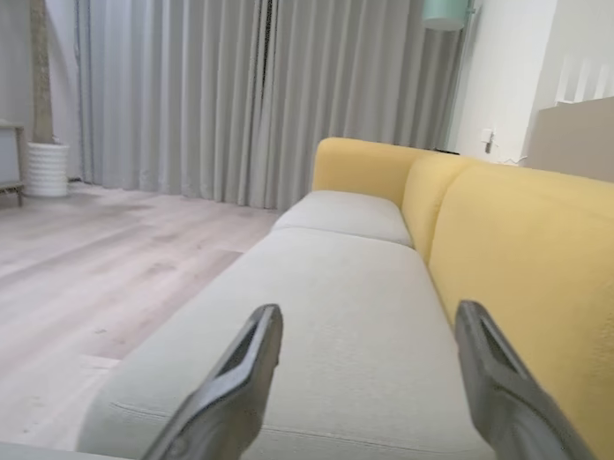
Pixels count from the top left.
Question: Need depth of the long grey curtains at (240, 61) from the camera. Use m. Just the number.
Answer: 3.63

